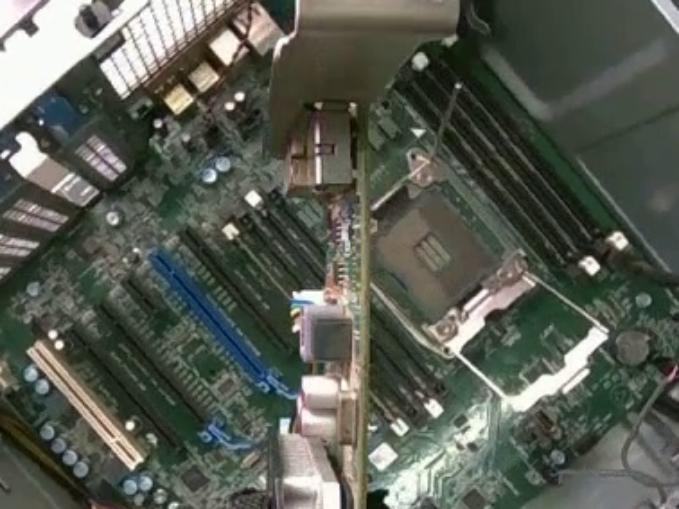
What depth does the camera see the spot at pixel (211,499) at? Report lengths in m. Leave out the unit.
0.381
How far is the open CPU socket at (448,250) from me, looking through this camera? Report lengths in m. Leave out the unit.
0.403
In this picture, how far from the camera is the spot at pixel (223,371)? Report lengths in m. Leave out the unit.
0.386
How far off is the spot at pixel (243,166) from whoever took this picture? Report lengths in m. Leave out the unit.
0.393
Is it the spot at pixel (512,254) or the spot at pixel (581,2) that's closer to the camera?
spot at pixel (581,2)
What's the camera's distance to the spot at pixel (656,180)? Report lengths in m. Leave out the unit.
0.364
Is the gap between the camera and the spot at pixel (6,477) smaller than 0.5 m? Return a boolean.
True
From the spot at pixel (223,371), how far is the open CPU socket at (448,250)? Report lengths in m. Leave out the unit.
0.141
